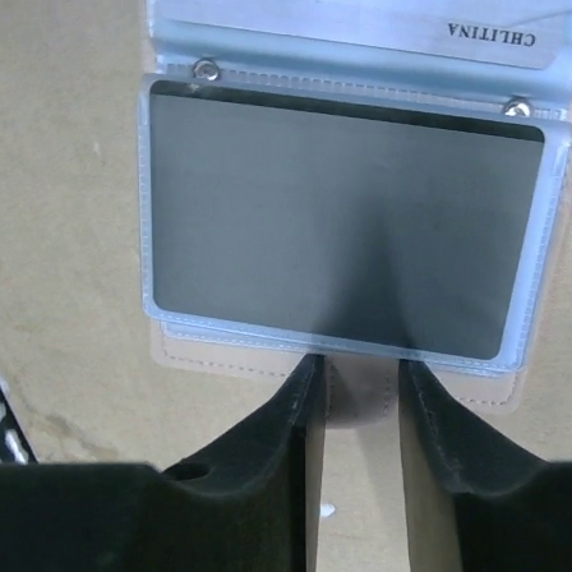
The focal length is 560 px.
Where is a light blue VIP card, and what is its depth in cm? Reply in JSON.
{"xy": [355, 132], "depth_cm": 12.0}
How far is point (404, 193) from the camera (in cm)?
12.3
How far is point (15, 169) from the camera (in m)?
0.15
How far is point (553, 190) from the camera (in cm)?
12.0
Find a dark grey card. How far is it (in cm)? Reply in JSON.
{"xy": [340, 211], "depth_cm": 12.6}
